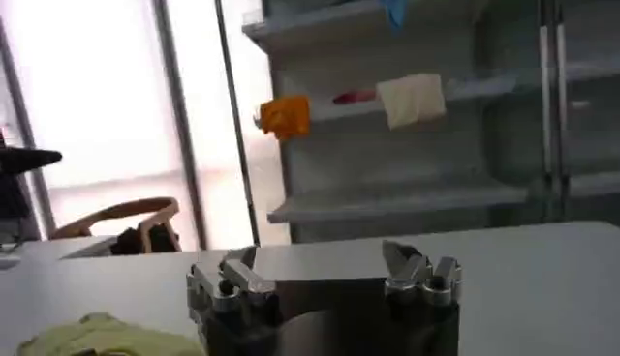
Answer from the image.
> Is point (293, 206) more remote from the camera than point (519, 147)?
yes
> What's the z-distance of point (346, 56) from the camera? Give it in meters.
1.46 meters
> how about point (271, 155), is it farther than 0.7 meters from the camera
yes
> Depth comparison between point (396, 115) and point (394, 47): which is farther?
point (394, 47)
